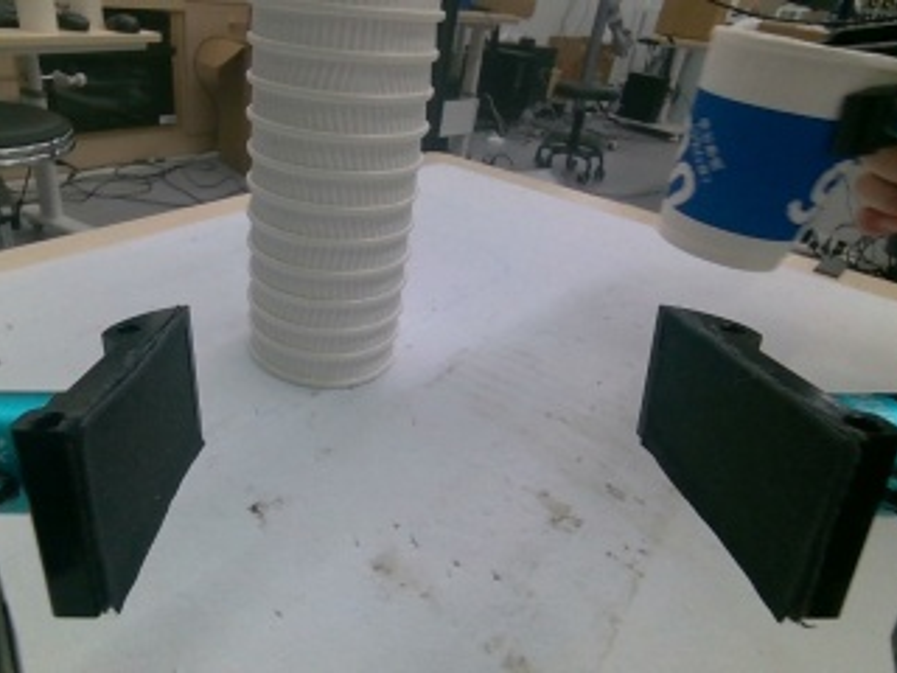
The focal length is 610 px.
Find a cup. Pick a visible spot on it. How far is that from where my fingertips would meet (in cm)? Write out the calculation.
Where the fingertips would meet: pixel (419, 376), depth ≈ 11.4 cm
Cup: pixel (758, 172), depth ≈ 25.9 cm
Forward = object depth - fingertip depth = 25.9 - 11.4 = 14.5 cm
Right of the fingertips ≈ 15.8 cm
Down from the fingertips ≈ -7.8 cm
Distance = √(forward² + right² + down²) = √(14.5² + 15.8² + (-7.8)²) = 22.8 cm
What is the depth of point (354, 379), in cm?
29.7
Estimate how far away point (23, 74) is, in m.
1.697
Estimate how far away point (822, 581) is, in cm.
6.7
